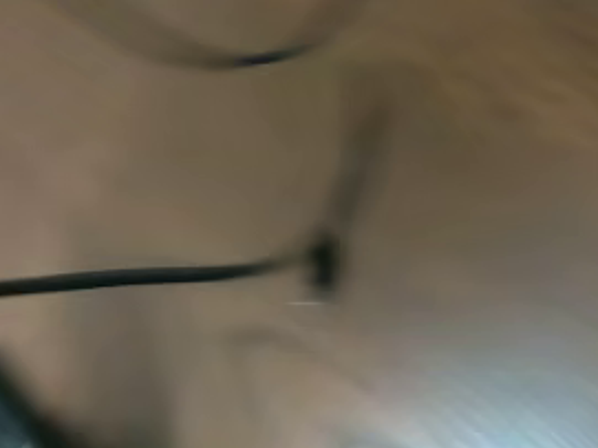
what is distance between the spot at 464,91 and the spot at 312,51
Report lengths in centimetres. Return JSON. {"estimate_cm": 12.7}
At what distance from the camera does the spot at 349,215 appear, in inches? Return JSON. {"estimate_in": 18.3}
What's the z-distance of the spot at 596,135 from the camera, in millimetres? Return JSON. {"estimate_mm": 371}
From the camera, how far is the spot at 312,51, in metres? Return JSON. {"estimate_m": 0.509}
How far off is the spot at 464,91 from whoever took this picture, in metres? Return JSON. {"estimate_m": 0.427}
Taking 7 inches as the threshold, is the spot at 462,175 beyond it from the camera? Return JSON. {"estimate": true}
